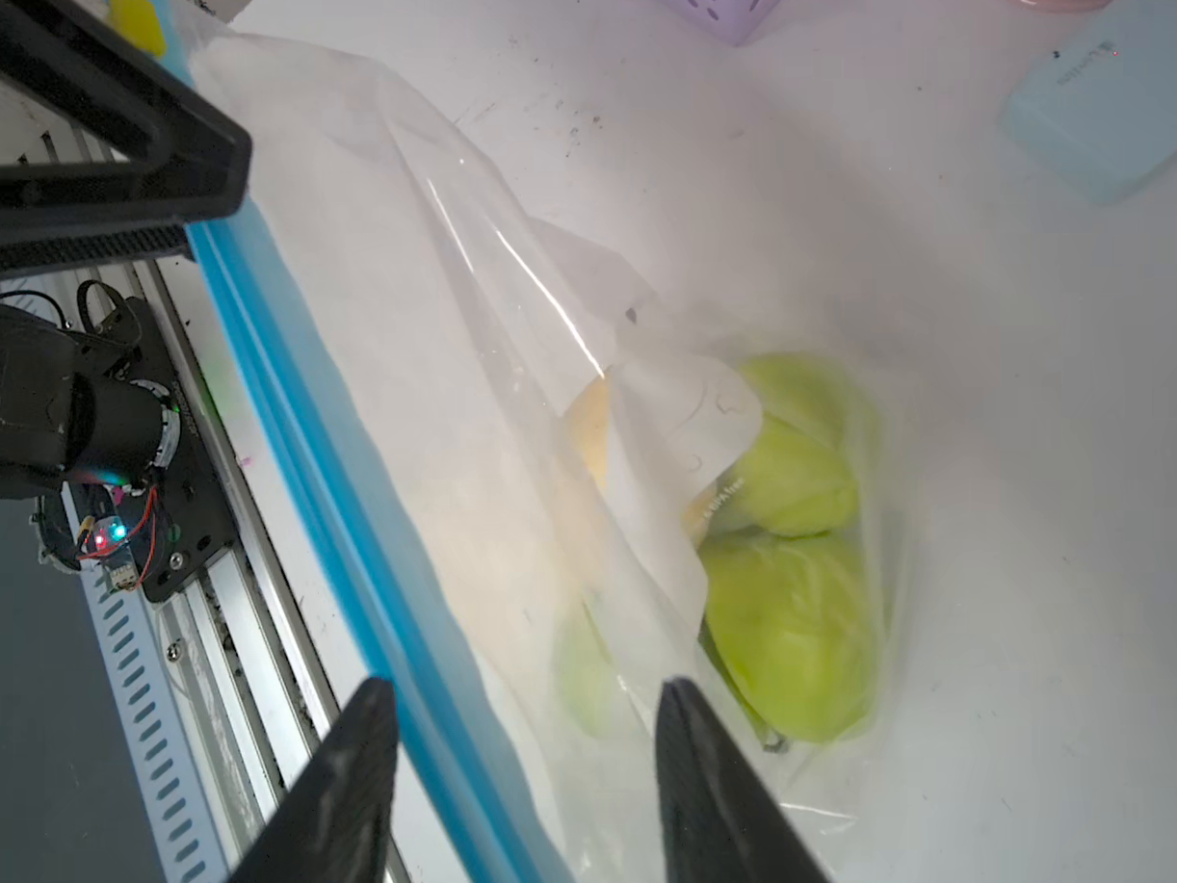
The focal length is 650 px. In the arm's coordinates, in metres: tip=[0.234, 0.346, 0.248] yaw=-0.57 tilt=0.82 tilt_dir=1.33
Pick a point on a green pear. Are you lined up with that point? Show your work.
Green pear: pixel (792, 631)
Spot straight below the gripper: (675, 610)
Offset right in the image ≈ 0.047 m
Offset up in the image ≈ -0.001 m
Image right, in the arm's axes = (cos(yaw), sin(yaw)) = (cos(-0.57), sin(-0.57)) = (0.842, -0.540)
Image up, in the arm's axes = (-sin(yaw), cos(yaw)) = (0.540, 0.842)
Move = offset right * image right + offset up * image up = 0.047 * (0.842, -0.540) + (-0.001) * (0.540, 0.842) = (0.039, -0.026) m
New position = tip + move = (0.234, 0.346) + (0.039, -0.026) = (0.273, 0.320) m
Length of the move = sqrt(0.039^2 + (-0.026)^2) = 0.047 m
Lined up (within 0.02 m)? 0.047 >= 0.02, so no
